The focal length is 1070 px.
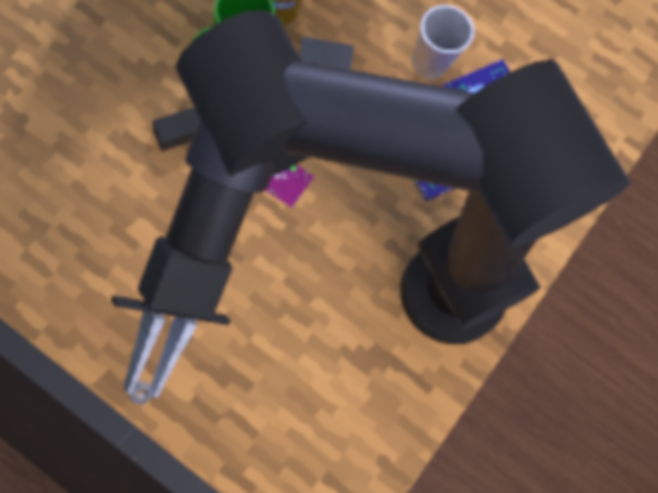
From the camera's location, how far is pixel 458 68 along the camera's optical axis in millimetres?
1467

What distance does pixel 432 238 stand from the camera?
4.019 feet

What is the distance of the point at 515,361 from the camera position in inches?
88.50

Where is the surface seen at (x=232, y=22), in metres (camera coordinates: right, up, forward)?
(-0.079, 0.182, 0.868)

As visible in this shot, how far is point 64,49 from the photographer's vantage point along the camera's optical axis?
1383mm

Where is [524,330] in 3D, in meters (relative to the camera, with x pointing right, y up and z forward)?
(0.403, -0.175, 2.272)

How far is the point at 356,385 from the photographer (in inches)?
51.35

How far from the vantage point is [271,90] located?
0.854 meters

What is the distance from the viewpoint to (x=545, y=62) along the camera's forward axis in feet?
2.697

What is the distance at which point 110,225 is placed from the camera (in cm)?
131.6

